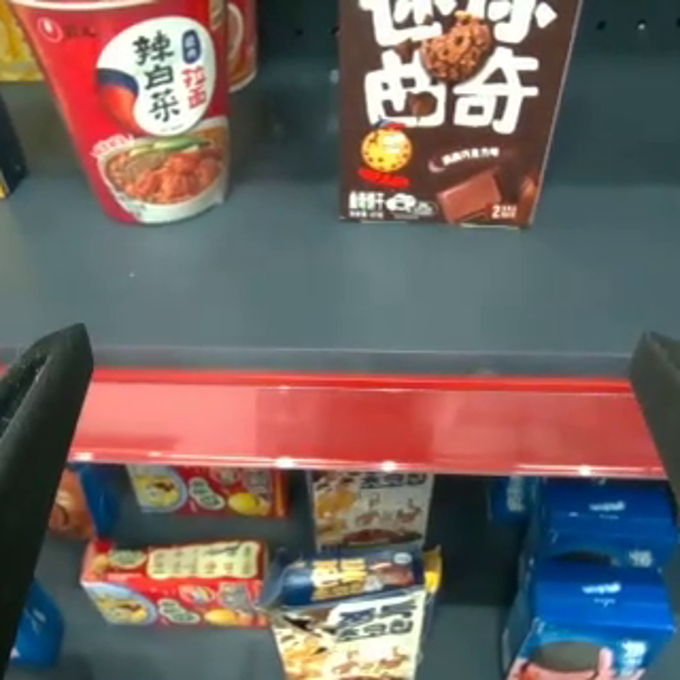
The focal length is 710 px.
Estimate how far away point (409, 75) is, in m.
0.276
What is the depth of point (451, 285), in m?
0.303
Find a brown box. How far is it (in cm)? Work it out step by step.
Location: (449, 62)
Edge pixels: (341, 113), (555, 113)
Span in pixels = 555 - 341 = 214 px
Physical span: about 8.7 cm
Depth = focal length * physical span / span in pixels = 710 * 8.7 / 214 = 28.9 cm
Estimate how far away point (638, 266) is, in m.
0.315
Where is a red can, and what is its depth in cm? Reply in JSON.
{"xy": [128, 52], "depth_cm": 26.6}
